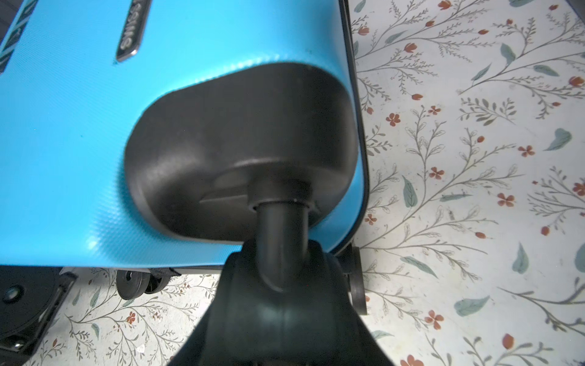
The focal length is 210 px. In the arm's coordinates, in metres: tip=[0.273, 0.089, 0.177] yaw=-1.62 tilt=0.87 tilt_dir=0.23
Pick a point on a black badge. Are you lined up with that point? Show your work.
Black badge: at (132, 31)
Spot straight below the gripper: (279, 295)
Offset right in the picture ≈ -0.049 m
Offset up in the picture ≈ 0.106 m
Picture right, in the arm's axes = (cos(yaw), sin(yaw)) = (cos(-1.62), sin(-1.62)) = (-0.049, -0.999)
Picture up, in the arm's axes = (-sin(yaw), cos(yaw)) = (0.999, -0.049)
Move = offset right × picture right + offset up × picture up = -0.049 × (-0.049, -0.999) + 0.106 × (0.999, -0.049) = (0.108, 0.044) m
New position = tip + move = (0.273, 0.089) + (0.108, 0.044) = (0.381, 0.133) m
Length of the move = √(0.108² + 0.044²) = 0.117 m
Lined up (within 0.02 m)? 0.117 ≥ 0.02, so no
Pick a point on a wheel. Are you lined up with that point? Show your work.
Wheel: at (132, 281)
Spot straight below the gripper: (279, 295)
Offset right in the picture ≈ -0.246 m
Offset up in the picture ≈ -0.008 m (measured parallel to the ground, though from here the point appears above the landing spot)
Picture right, in the arm's axes = (cos(yaw), sin(yaw)) = (cos(-1.62), sin(-1.62)) = (-0.049, -0.999)
Picture up, in the arm's axes = (-sin(yaw), cos(yaw)) = (0.999, -0.049)
Move = offset right × picture right + offset up × picture up = -0.246 × (-0.049, -0.999) + (-0.008) × (0.999, -0.049) = (0.004, 0.246) m
New position = tip + move = (0.273, 0.089) + (0.004, 0.246) = (0.277, 0.335) m
Length of the move = √(0.004² + 0.246²) = 0.246 m
Lined up (within 0.02 m)? 0.246 ≥ 0.02, so no
